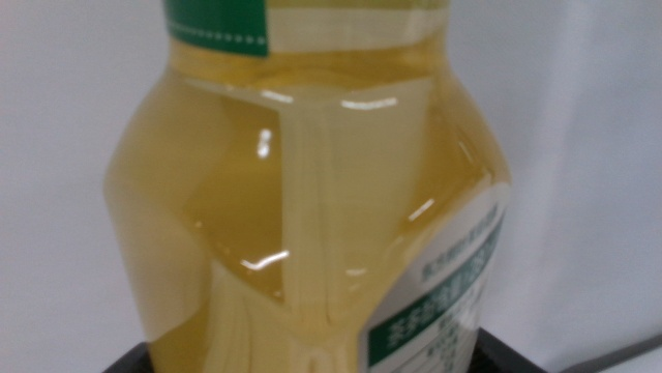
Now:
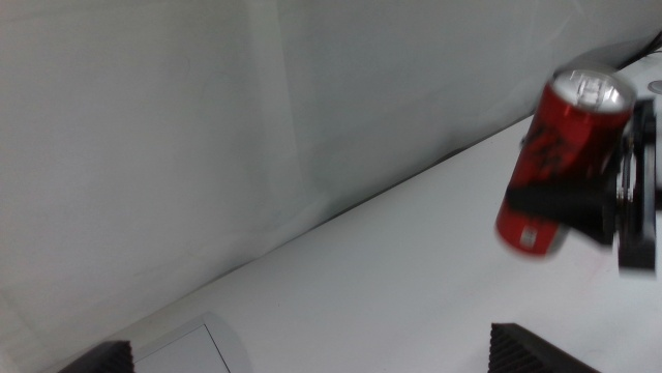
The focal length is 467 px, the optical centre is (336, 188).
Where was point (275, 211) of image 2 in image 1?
out of view
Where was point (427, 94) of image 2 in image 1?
out of view
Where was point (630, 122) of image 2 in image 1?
moved
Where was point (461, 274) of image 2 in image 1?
out of view
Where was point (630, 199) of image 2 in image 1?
moved
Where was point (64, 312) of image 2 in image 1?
out of view
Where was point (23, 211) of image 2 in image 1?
out of view
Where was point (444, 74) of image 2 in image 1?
out of view
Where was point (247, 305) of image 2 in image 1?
out of view
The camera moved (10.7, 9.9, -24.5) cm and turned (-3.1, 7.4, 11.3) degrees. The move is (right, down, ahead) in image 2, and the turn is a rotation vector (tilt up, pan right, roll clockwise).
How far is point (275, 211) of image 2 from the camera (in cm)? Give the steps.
In image 1: out of view, so can't triangulate
Depth by eye ≈ 54.6 cm
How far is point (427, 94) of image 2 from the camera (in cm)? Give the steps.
In image 1: out of view, so can't triangulate
Depth by eye ≈ 60.1 cm
